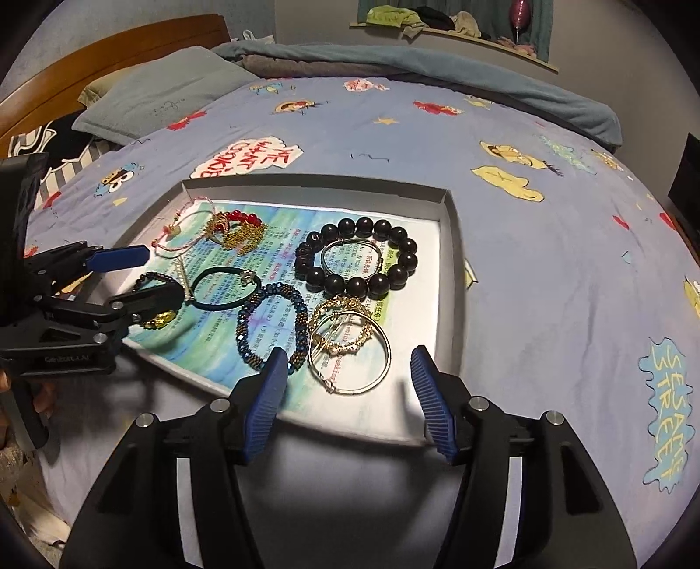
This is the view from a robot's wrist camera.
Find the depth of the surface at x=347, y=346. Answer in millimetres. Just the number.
154
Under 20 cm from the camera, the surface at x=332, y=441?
yes
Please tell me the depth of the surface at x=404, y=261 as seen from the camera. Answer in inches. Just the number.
7
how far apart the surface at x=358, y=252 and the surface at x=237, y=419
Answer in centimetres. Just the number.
16
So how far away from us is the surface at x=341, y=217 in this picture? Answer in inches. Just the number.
9
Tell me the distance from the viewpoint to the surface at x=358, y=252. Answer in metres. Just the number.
0.21
